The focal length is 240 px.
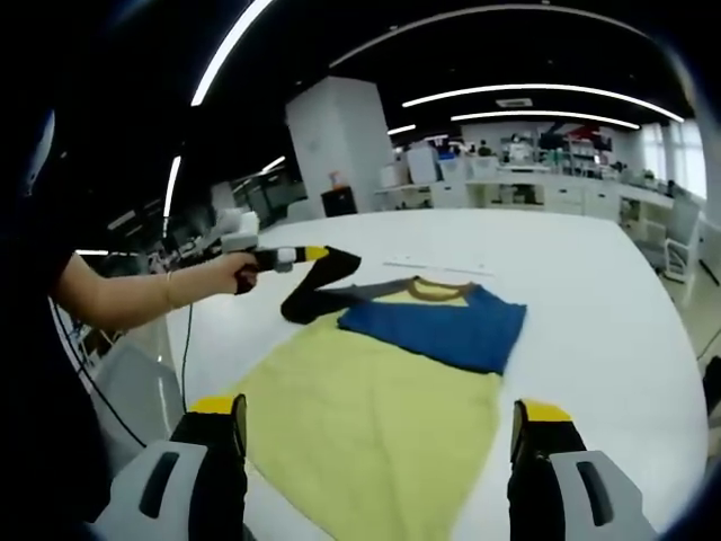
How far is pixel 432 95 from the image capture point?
3568 millimetres

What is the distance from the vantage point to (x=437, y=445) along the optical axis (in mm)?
191

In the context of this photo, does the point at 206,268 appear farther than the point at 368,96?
No

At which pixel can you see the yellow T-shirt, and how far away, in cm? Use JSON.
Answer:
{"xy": [377, 418], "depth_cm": 23.8}

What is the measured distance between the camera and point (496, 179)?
193.1cm

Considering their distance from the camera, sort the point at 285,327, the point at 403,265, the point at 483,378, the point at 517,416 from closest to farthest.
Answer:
the point at 517,416, the point at 483,378, the point at 285,327, the point at 403,265

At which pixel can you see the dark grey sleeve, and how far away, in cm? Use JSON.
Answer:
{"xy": [306, 300], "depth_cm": 49.2}

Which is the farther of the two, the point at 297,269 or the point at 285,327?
the point at 297,269

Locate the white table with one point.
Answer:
(585, 292)

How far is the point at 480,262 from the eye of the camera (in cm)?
51.1

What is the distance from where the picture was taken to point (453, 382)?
0.841 ft

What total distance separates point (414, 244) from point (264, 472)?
0.669m

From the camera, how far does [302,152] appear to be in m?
2.912

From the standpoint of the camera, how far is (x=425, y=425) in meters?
0.216

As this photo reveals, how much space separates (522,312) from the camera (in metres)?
0.313

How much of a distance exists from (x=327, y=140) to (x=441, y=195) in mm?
1653

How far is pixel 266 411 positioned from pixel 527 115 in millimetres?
6809

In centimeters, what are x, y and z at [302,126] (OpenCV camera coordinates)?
(-100.1, -229.2, 268.6)

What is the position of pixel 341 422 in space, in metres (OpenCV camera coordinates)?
(-0.036, 0.151, 0.243)

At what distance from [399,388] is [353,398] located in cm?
5.8
